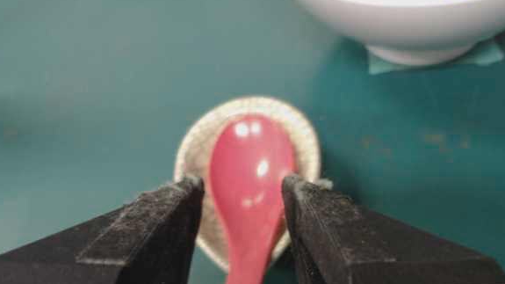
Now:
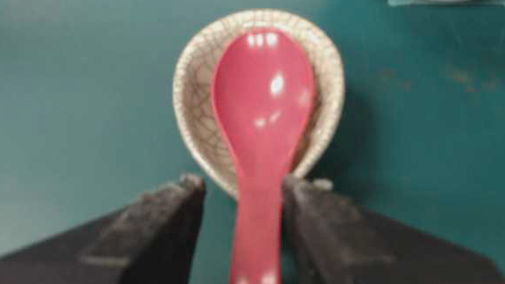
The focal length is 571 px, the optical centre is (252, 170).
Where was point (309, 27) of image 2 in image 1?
[289, 110]
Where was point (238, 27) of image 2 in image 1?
[228, 116]
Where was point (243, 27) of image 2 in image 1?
[233, 115]
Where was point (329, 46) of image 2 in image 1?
[306, 126]
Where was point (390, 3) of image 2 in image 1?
[371, 72]
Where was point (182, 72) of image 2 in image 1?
[181, 161]
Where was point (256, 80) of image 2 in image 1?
[245, 162]
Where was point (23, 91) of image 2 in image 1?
[56, 183]
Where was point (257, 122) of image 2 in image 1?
[245, 203]
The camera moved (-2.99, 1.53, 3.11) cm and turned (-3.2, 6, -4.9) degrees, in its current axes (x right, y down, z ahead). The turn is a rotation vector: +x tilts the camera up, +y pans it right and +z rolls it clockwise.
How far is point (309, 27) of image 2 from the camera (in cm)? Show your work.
Match in image 1: (289, 110)
Lens distortion: small
Without the rotation = (289, 110) rotated by (3.2, -6, 4.9) degrees = (236, 79)
Parallax in x = 236 - 309 = -73 px
Pixels from centre = 236 - 252 = -16 px
Depth = (focal length · move right - pixels from centre · move ahead) / parallax = (571 · (-2.99) - (-16) · 3.11) / (-73) = (-1707.29 - (-49.76)) / (-73) = -1657.53 / (-73) = 22.7 cm
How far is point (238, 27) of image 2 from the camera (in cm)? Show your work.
Match in image 1: (228, 116)
Lens distortion: small
Without the rotation = (228, 116) rotated by (3.2, -6, 4.9) degrees = (173, 78)
Parallax in x = 173 - 238 = -65 px
Pixels from centre = 173 - 252 = -79 px
Depth = (focal length · move right - pixels from centre · move ahead) / parallax = (571 · (-2.99) - (-79) · 3.11) / (-65) = (-1707.29 - (-245.69)) / (-65) = -1461.6 / (-65) = 22.5 cm
